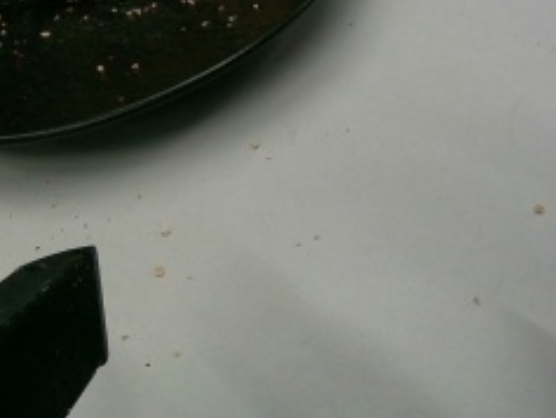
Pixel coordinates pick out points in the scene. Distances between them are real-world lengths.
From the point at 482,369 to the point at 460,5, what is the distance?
0.135 metres

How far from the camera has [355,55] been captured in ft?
0.594

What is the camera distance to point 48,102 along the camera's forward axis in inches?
6.78

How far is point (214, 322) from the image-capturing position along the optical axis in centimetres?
13.0

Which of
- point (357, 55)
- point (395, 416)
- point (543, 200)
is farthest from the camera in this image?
point (357, 55)

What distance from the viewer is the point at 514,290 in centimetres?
11.7

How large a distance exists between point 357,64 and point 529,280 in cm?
9.5

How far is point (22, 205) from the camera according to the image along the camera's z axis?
0.171m

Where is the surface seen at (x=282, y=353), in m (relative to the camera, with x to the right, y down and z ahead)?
(0.001, 0.034, 0.121)

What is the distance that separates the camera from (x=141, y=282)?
0.142 m

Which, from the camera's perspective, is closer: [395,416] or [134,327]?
[395,416]

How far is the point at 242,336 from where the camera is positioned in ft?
0.414

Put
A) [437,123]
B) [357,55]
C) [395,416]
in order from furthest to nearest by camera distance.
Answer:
1. [357,55]
2. [437,123]
3. [395,416]

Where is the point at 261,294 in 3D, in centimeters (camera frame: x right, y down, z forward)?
(-0.4, 2.2, 13.2)

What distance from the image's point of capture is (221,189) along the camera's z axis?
0.513ft

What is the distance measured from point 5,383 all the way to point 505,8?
0.612 feet

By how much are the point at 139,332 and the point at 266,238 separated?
4.1 centimetres

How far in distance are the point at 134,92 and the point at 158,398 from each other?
91mm

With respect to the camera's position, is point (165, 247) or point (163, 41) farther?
point (163, 41)

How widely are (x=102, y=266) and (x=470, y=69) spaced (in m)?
0.130

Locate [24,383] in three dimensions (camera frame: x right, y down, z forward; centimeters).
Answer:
(-3.3, 2.3, 6.8)

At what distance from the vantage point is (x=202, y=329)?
0.130 m
